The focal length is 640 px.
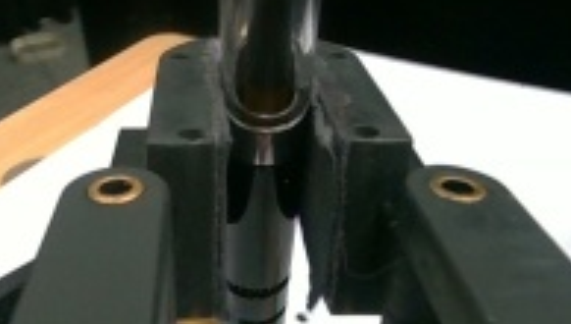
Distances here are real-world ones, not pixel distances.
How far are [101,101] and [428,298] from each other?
47.8cm

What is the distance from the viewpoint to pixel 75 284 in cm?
5.9

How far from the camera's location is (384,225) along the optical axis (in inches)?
3.51

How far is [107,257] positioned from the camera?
2.48 inches

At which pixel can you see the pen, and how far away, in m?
[263,78], 0.092 m

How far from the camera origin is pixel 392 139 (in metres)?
0.086

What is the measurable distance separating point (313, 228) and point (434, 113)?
38.9 cm

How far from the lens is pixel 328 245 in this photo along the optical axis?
0.092 meters

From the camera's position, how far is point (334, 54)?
0.110 m

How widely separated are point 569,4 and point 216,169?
0.759 meters

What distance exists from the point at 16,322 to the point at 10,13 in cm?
231.0

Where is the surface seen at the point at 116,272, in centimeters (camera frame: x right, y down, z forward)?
(-1.7, 1.1, 6.1)

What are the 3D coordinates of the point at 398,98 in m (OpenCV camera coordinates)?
(0.083, -0.048, 0.489)

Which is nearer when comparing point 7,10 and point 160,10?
point 160,10

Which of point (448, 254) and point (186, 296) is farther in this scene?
point (186, 296)

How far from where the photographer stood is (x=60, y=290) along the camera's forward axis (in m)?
0.058

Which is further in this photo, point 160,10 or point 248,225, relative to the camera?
point 160,10

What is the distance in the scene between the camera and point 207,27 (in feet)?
4.375
